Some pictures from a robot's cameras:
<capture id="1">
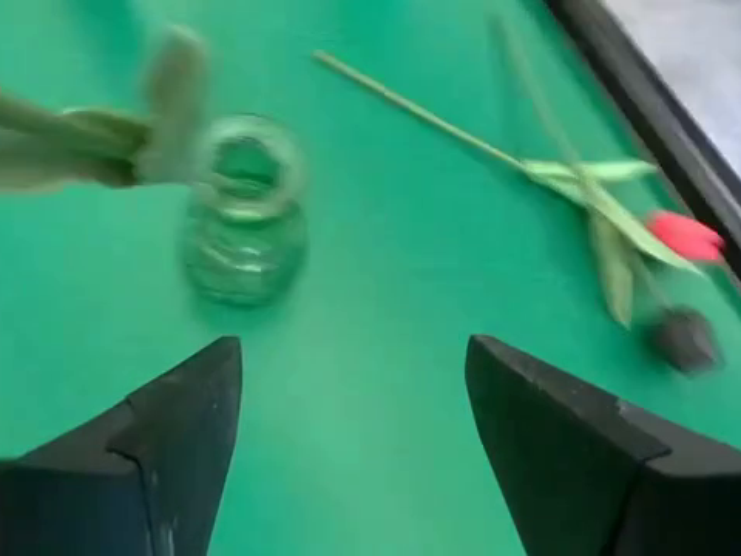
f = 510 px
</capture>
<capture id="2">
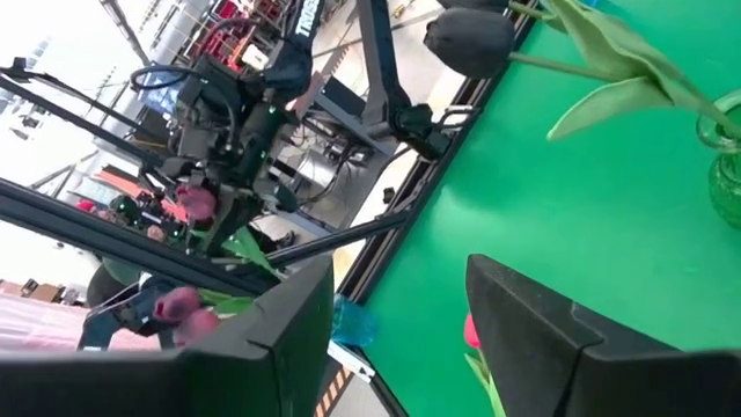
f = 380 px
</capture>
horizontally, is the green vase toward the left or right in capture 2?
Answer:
right
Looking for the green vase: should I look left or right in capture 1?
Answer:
left
